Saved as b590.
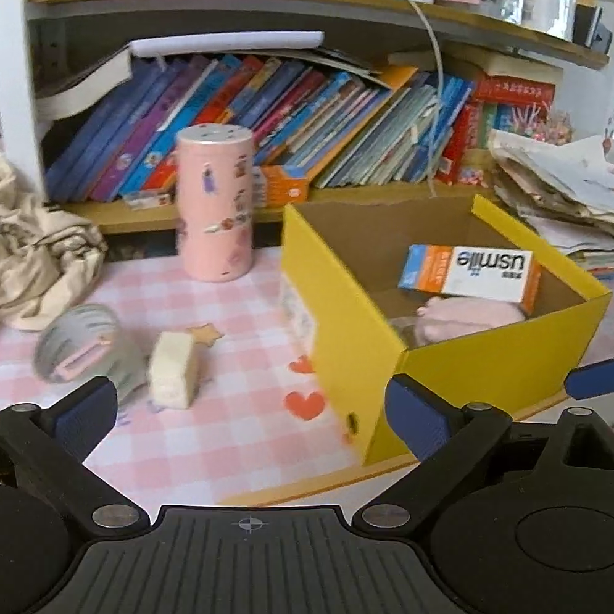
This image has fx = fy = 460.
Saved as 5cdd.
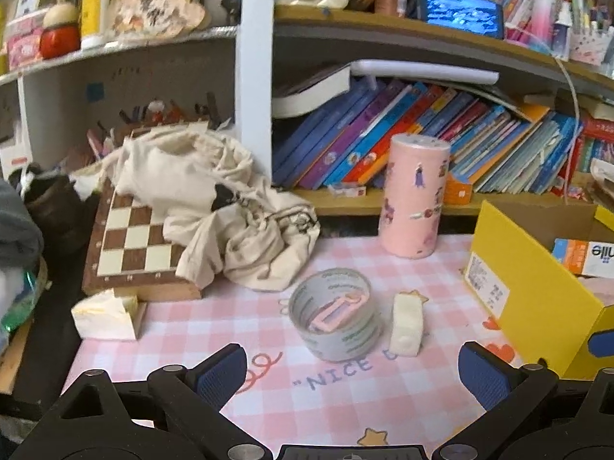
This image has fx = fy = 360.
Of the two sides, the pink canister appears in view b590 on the left.
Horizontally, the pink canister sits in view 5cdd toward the right.
